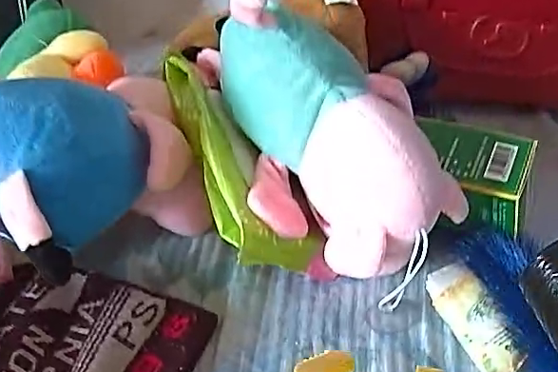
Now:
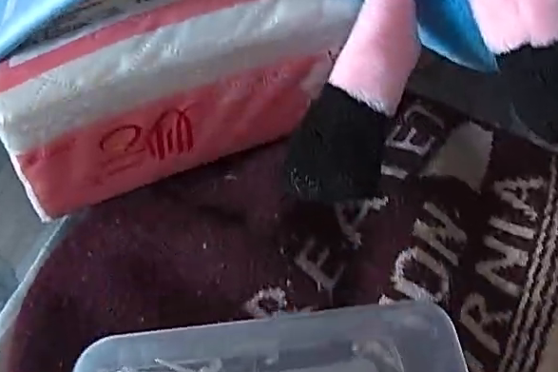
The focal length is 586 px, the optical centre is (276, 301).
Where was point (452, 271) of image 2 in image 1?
[39, 358]
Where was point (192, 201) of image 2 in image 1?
out of view
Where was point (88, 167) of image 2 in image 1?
out of view
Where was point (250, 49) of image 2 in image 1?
out of view
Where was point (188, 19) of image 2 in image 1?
out of view
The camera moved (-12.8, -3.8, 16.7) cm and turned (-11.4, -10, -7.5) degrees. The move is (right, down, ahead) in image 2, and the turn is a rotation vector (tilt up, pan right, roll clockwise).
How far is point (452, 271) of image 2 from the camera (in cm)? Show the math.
Same point in image 1: (39, 358)
Lens distortion: too large to triangulate
Estimated depth: about 16.3 cm
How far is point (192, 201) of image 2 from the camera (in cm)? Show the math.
Same point in image 1: out of view, so can't triangulate
Estimated depth: about 17.6 cm
